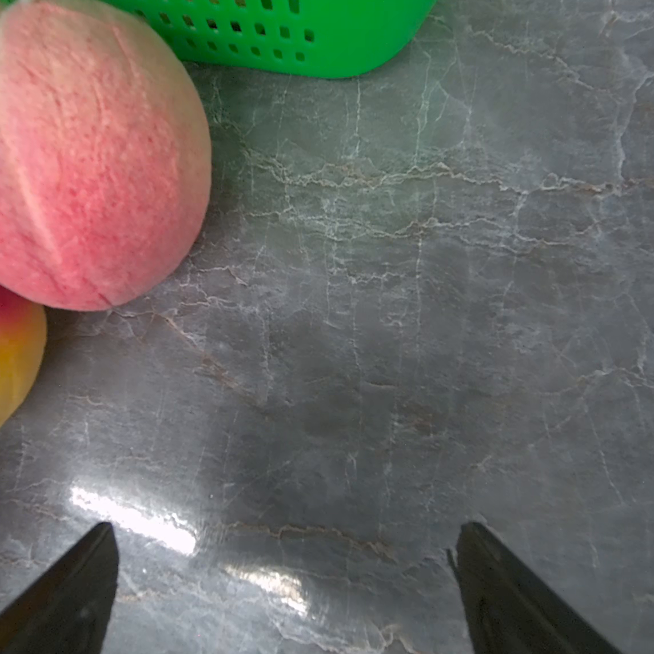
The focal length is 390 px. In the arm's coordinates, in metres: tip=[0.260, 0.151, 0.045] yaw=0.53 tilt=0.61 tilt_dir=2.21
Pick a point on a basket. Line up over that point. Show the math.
Basket: pixel (310, 34)
Spot straight below the gripper: (290, 501)
Gap right in the picture: about 0.006 m
Gap up in the picture: about 0.135 m
Picture right, in the arm's axes = (cos(yaw), sin(yaw)) = (cos(0.53), sin(0.53)) = (0.863, 0.506)
Picture up, in the arm's axes = (-sin(yaw), cos(yaw)) = (-0.506, 0.863)
Move = gap right * picture right + gap up * picture up = 0.006 * (0.863, 0.506) + 0.135 * (-0.506, 0.863) = (-0.063, 0.120) m
Target = tip + move = (0.260, 0.151) + (-0.063, 0.120) = (0.197, 0.271) m
Distance to move = sqrt((-0.063)^2 + 0.120^2) = 0.136 m
Lined up to begin with (within 0.02 m)? 0.136 >= 0.02, so no
